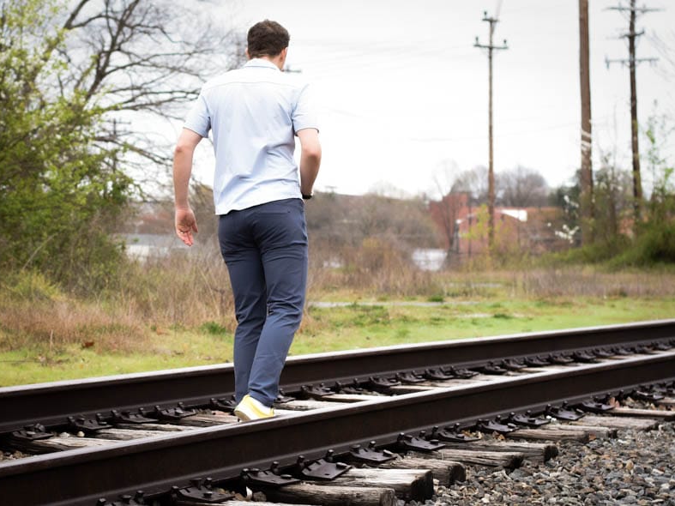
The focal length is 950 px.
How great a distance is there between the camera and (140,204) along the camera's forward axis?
19007mm

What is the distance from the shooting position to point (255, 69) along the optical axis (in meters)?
4.82

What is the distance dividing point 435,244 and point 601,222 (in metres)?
28.3

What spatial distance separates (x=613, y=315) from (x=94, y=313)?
9.23 m

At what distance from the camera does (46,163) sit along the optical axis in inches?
566

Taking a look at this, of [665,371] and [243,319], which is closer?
[243,319]

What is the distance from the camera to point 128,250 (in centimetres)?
1586

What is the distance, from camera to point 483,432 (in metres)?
5.85

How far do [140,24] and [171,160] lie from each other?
4867mm

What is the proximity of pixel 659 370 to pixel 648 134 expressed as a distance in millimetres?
23929

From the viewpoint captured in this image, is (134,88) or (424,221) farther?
(424,221)

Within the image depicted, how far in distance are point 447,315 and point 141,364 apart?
285 inches

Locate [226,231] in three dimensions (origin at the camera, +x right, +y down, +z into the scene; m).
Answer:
(-0.57, -0.11, 4.85)

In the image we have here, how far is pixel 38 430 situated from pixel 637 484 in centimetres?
314

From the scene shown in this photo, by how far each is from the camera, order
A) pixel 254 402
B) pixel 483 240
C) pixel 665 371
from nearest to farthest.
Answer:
pixel 254 402
pixel 665 371
pixel 483 240

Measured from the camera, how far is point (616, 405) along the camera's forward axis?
7102mm

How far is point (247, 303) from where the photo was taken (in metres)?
5.01

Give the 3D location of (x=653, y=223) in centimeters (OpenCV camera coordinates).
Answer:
(1002, -94, 3002)

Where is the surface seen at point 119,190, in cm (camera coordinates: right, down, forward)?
(-411, -117, 1785)

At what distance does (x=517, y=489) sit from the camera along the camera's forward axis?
4502mm

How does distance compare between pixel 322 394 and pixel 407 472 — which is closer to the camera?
pixel 407 472

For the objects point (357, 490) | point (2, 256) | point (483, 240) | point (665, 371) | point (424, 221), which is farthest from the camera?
point (424, 221)

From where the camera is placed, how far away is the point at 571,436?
5624 millimetres
